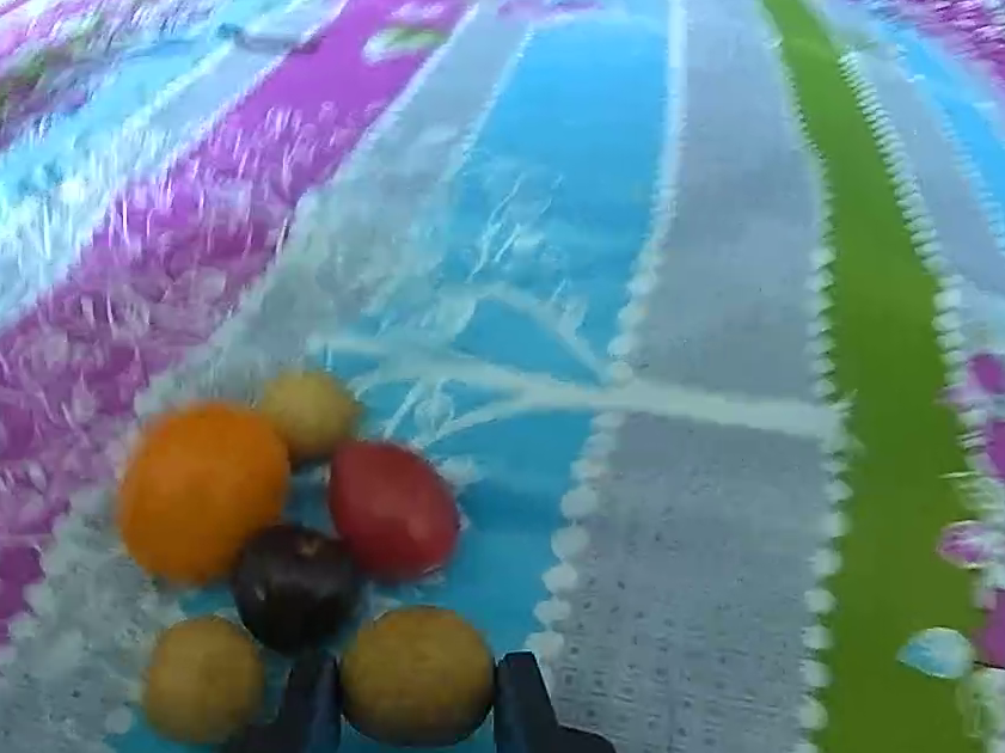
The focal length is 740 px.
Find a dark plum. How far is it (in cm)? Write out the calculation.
Position in the image: (298, 600)
Edge pixels: (251, 633), (342, 542)
Size in pixels = √((342 − 251)² + (633 − 542)²) = 129 px
Actual size ≈ 2.5 cm
Distance = focal length × actual size ÷ size in pixels = 740 × 2.5 ÷ 129 = 14.3 cm
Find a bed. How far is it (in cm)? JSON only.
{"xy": [715, 530], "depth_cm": 15.3}
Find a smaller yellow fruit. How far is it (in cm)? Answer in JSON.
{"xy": [202, 677], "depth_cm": 12.6}
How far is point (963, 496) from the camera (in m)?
0.148
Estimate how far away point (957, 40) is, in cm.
36.8
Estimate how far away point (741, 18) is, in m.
0.345
